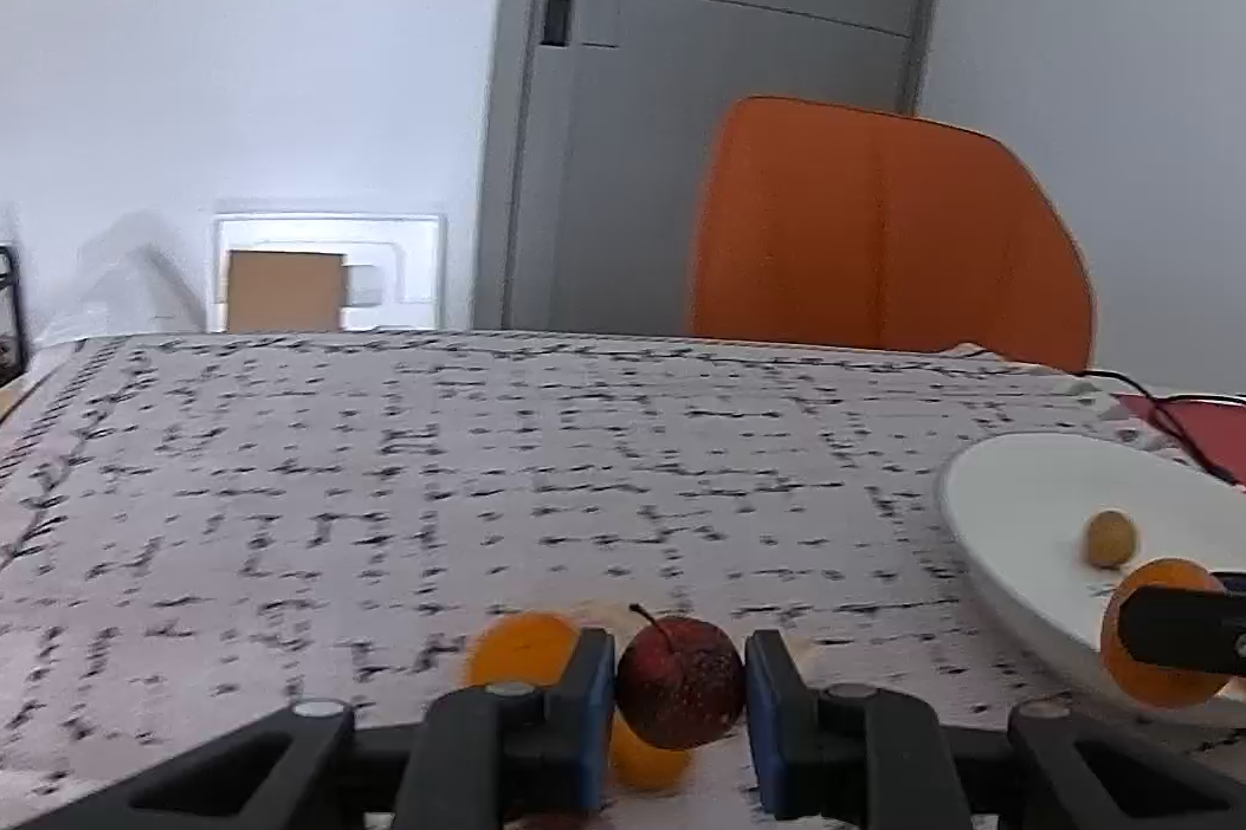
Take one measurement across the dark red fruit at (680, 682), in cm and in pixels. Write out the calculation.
Actual size ≈ 2.2 cm
Endpoints: (670, 750), (691, 617)
Size in the image = √((691 - 670)² + (750 - 617)²) = 135 px
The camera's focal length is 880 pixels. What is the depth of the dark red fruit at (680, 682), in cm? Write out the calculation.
Depth = focal length × actual size / size in the image = 880 × 2.2 / 135 = 14.3 cm
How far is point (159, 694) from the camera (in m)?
0.224
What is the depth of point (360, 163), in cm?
155.1
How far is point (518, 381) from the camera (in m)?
0.472
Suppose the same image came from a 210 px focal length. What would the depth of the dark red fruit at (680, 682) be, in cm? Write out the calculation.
Depth = focal length × actual size / size in the image = 210 × 2.2 / 135 = 3.4 cm
